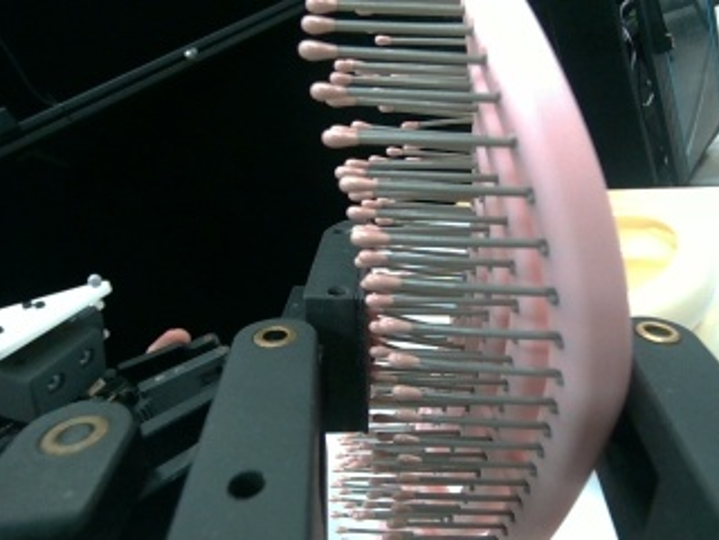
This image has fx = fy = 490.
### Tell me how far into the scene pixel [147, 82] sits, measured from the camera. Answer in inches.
40.1

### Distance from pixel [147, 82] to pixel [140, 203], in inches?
9.9

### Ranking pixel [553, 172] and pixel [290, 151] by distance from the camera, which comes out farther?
pixel [290, 151]

